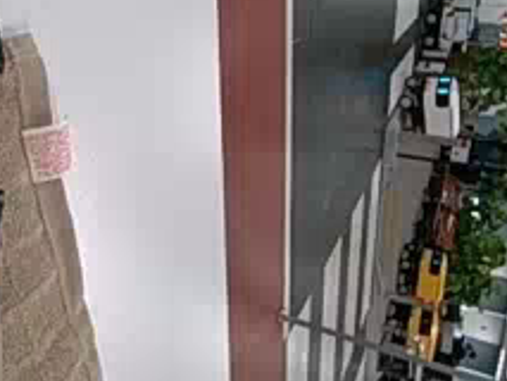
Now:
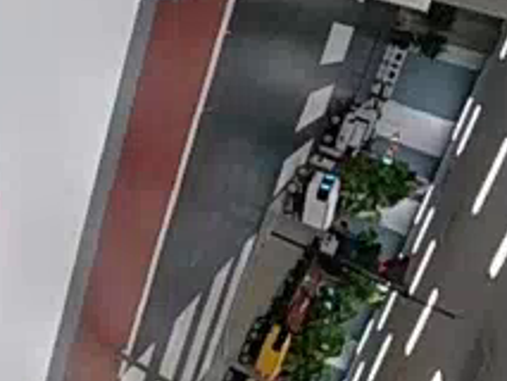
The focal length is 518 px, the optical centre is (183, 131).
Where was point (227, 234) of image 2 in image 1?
[351, 168]
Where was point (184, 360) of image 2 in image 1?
[343, 307]
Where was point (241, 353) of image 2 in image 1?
[398, 285]
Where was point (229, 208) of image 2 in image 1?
[347, 140]
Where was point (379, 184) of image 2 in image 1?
[502, 73]
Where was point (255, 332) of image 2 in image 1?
[407, 260]
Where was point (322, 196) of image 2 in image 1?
[442, 102]
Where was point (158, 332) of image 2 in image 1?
[310, 284]
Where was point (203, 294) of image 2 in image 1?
[344, 237]
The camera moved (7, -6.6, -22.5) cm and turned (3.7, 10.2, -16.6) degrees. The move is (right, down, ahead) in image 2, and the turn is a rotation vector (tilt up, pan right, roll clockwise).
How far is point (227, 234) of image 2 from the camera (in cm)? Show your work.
Same point in image 1: (351, 168)
Lens distortion: small
Without the rotation = (351, 168) rotated by (-3.7, -10.2, 16.6) degrees = (234, 232)
Shift in x = 234 - 227 = 7 px, too small to triangulate
Depth by eye ≈ 546.3 cm
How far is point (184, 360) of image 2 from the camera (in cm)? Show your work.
Same point in image 1: (343, 307)
Lens distortion: small
Without the rotation = (343, 307) rotated by (-3.7, -10.2, 16.6) degrees = (190, 365)
Shift in x = 190 - 184 = 6 px, too small to triangulate
Depth by eye ≈ 579.6 cm
